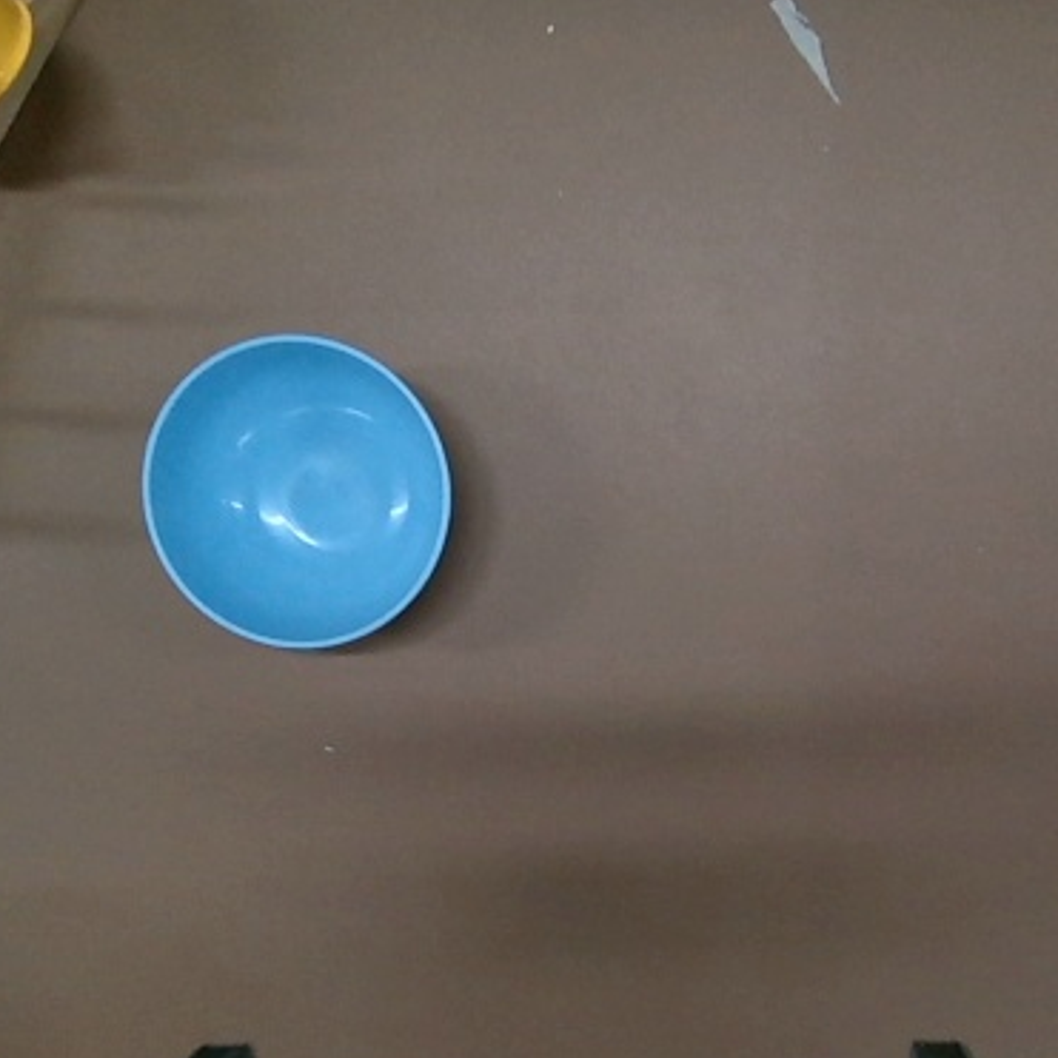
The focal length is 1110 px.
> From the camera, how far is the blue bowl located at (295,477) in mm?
512 millimeters
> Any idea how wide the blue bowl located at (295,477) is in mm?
132 millimeters
